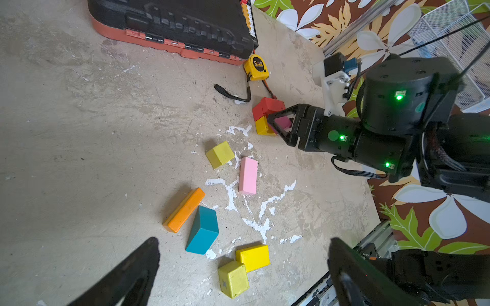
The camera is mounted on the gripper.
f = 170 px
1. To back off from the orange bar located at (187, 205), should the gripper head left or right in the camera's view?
Right
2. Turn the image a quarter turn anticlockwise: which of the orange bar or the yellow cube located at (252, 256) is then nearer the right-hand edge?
The yellow cube
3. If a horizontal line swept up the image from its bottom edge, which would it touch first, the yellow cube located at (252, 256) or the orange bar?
The yellow cube
